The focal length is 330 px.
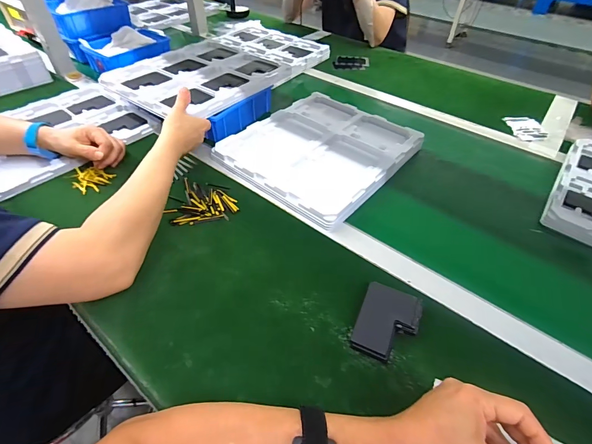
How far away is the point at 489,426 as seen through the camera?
0.974ft

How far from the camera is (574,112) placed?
80.6cm

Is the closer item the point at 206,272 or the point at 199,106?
the point at 206,272

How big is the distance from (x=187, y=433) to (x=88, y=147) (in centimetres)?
48.4

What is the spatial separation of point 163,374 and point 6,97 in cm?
80.3

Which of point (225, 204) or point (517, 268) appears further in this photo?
point (517, 268)

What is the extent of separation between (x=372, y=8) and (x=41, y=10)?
845mm

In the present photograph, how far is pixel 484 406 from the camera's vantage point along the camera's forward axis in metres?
0.264

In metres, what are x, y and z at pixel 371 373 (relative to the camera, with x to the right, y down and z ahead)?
(0.083, 0.167, 0.362)

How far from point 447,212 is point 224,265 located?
40.9cm

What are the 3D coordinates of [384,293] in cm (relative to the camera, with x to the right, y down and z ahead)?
(11.0, 9.0, 41.0)

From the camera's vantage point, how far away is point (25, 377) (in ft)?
1.576

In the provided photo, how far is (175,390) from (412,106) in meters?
0.760

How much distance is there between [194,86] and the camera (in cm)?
66.7

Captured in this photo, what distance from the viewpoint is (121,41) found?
2.857 feet

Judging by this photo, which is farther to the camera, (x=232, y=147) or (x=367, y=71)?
(x=367, y=71)

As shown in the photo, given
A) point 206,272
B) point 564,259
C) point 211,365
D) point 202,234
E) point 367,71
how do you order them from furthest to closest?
point 367,71
point 564,259
point 202,234
point 206,272
point 211,365

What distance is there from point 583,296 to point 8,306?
2.574ft

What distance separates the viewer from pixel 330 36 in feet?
3.632

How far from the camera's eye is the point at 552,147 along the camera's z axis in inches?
27.07

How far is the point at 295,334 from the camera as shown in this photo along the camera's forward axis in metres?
0.389

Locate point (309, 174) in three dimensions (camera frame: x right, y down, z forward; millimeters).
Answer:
(23, -80, 560)

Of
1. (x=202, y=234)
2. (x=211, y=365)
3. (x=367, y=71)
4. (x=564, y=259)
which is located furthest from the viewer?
(x=367, y=71)
